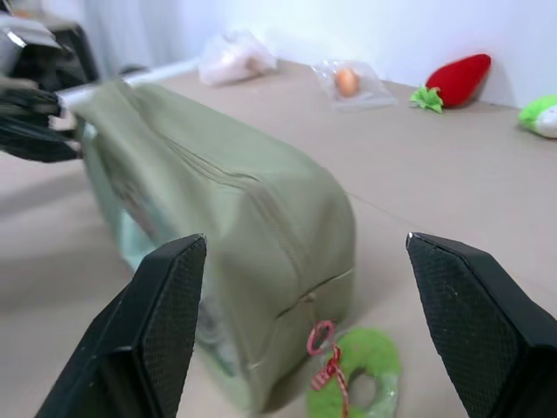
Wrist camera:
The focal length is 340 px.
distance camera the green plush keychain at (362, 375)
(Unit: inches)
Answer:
8.6
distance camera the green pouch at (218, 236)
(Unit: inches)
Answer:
6.0
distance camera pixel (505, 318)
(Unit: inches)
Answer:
2.4
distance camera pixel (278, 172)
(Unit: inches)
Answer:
7.4
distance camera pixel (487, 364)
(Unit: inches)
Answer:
2.6
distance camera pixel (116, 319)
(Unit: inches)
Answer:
2.5
